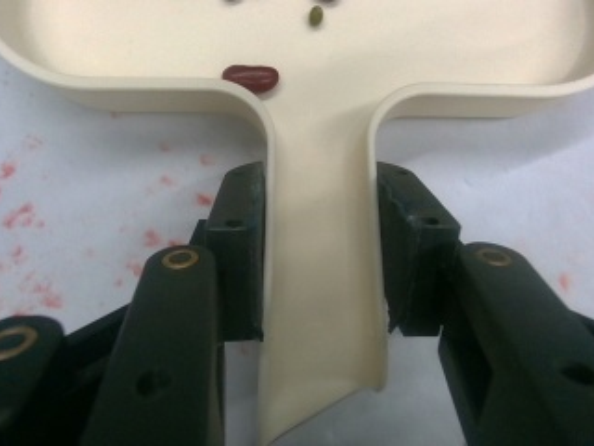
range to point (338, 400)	0.096 metres.
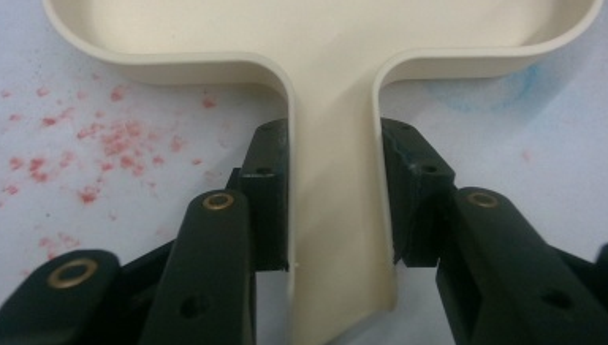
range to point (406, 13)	0.115 metres.
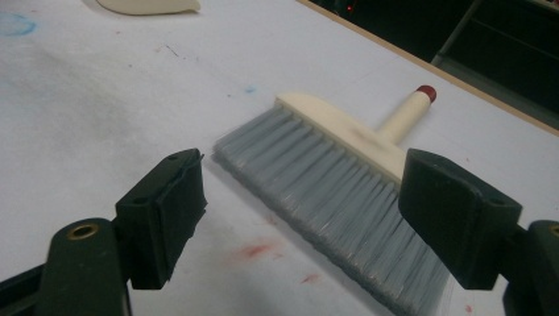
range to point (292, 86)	0.278 metres.
